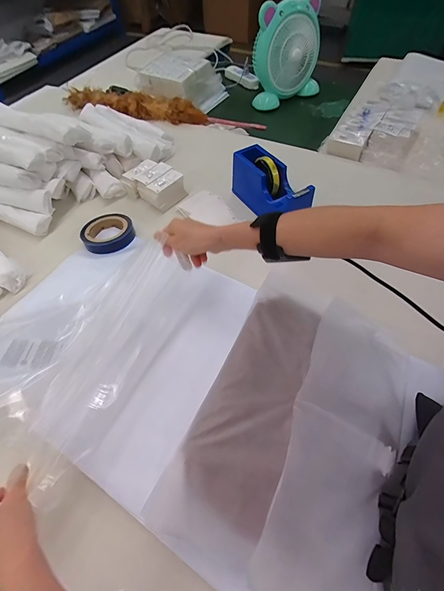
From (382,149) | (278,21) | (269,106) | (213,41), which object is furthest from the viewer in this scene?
(213,41)

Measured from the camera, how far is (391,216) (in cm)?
30.5

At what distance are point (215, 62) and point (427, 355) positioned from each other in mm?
1326

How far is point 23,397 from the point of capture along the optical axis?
410 mm

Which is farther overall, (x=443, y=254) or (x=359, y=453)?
(x=359, y=453)

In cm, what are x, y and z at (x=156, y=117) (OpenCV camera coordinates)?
(-21.3, -58.0, 95.6)

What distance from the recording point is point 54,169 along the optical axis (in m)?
0.672

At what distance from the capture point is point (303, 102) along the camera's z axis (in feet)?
3.360

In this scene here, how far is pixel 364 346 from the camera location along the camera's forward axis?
1.515 ft

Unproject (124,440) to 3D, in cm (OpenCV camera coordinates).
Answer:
(-14.1, 21.0, 42.8)

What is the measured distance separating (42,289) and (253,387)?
448mm

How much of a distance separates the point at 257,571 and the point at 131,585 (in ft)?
0.533

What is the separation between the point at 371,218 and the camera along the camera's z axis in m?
0.315

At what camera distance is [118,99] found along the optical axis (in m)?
0.960

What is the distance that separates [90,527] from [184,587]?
0.134 m

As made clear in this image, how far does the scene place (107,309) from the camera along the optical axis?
0.484m

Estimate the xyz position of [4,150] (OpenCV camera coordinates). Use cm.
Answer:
(-45.3, -30.3, 60.7)

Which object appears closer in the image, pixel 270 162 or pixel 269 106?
pixel 270 162

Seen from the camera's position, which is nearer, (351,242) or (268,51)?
(351,242)

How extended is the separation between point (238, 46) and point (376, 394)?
273.9 cm

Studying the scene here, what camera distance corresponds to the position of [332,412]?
0.398 metres

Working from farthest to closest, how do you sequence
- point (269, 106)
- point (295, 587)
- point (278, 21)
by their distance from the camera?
point (269, 106) → point (278, 21) → point (295, 587)

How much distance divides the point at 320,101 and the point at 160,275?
3.022 ft
